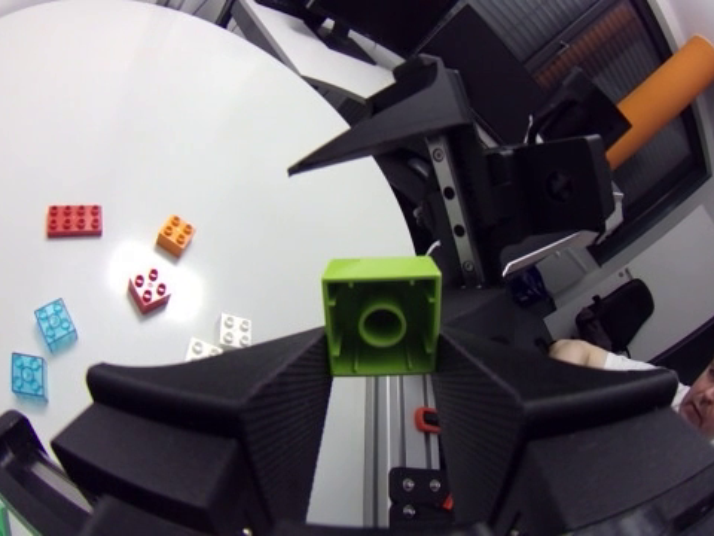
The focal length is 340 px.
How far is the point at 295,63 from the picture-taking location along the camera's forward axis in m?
0.778

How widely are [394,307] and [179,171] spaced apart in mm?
384

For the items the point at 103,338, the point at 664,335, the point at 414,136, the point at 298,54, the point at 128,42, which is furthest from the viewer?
the point at 664,335

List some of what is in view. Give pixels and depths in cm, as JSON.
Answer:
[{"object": "brick", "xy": [383, 316], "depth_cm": 10.6}]

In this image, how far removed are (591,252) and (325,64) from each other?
3.441 m

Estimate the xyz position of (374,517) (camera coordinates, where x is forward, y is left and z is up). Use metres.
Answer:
(0.272, -0.012, -0.251)

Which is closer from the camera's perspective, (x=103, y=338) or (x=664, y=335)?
(x=103, y=338)

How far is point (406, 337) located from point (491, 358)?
0.042m

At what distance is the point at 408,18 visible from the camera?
110.5cm

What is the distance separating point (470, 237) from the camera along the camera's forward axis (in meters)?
0.164

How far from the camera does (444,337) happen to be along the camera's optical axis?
87 millimetres

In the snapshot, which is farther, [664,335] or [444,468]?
[664,335]

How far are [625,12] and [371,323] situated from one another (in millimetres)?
3052

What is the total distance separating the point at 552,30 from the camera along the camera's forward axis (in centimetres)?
165.7

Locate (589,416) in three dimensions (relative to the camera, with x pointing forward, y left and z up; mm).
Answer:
(34, -31, -21)

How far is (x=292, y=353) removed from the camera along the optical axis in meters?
0.073

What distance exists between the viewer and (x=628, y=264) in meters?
2.294

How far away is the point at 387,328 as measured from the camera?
10.3 cm
